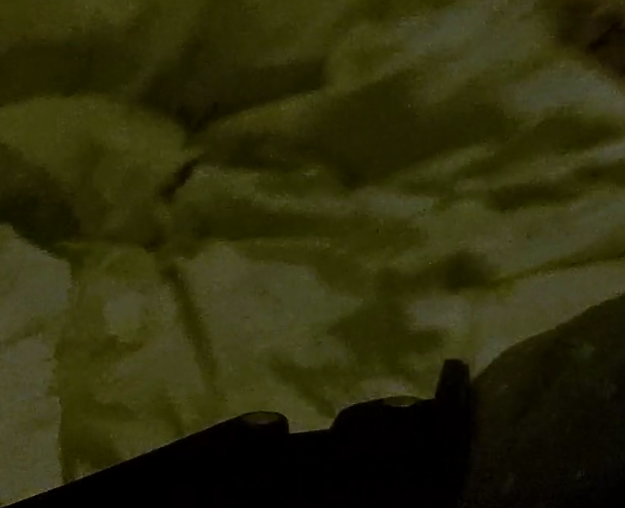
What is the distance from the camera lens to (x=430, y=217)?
47.3 cm

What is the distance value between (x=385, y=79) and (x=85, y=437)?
333 millimetres

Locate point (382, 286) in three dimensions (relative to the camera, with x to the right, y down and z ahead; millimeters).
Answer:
(48, 23, 449)

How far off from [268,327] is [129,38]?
0.250 metres

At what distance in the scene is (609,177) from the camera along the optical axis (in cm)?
54.1

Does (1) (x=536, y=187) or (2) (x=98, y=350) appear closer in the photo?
(2) (x=98, y=350)

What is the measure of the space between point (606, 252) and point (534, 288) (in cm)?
9.3

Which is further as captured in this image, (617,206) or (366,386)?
(617,206)

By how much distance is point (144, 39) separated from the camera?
0.483 metres

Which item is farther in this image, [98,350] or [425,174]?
[425,174]

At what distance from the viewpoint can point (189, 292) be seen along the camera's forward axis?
43.3 cm

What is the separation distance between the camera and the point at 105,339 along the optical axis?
0.421m

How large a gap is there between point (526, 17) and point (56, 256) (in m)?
0.448

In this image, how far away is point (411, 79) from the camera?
48.4 centimetres

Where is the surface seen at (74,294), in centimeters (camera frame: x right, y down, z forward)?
(-17.4, 3.0, 44.6)

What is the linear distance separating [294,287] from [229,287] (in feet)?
0.144

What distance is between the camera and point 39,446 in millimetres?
374

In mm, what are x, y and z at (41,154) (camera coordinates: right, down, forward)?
(-207, -69, 453)

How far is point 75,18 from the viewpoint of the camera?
1.518 feet

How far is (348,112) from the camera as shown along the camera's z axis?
0.492m

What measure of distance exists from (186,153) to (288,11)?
13.7 centimetres
